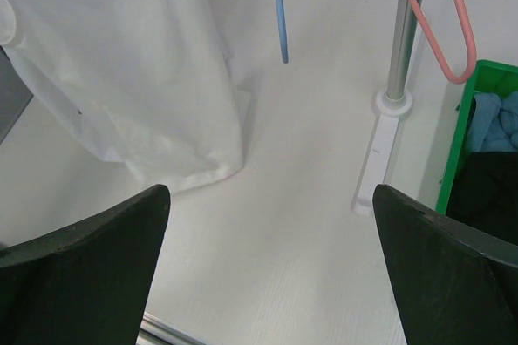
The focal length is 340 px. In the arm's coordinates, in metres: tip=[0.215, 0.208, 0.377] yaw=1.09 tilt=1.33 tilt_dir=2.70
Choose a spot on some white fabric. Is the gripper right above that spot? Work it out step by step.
White fabric: pixel (109, 34)
Where the gripper would land: (315, 272)
Gap right in the image ≈ -0.192 m
Gap up in the image ≈ 0.213 m
Image right, in the arm's axes = (cos(yaw), sin(yaw)) = (cos(1.09), sin(1.09)) = (0.462, 0.887)
Image up, in the arm's axes = (-sin(yaw), cos(yaw)) = (-0.887, 0.462)
Move = gap right × image right + gap up × image up = -0.192 × (0.462, 0.887) + 0.213 × (-0.887, 0.462) = (-0.278, -0.072) m
Goal = tip + move = (0.215, 0.208) + (-0.278, -0.072) = (-0.063, 0.136) m
Distance to move = √((-0.278)² + (-0.072)²) = 0.287 m
Lined up (within 0.02 m)? 0.287 ≥ 0.02, so no
